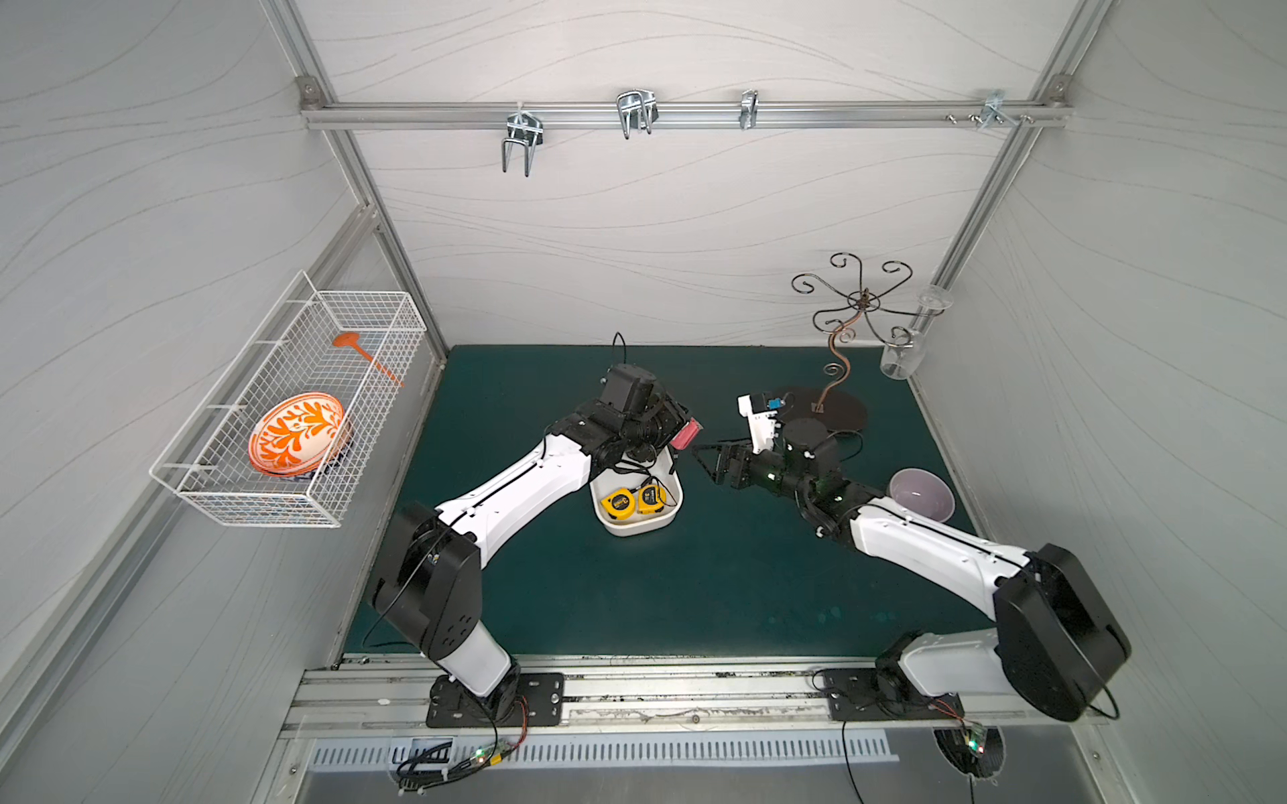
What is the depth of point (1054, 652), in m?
0.424
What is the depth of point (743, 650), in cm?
79.9
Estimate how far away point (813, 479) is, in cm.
64.8
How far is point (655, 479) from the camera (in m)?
0.965
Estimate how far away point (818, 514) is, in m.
0.645
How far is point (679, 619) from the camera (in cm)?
83.4
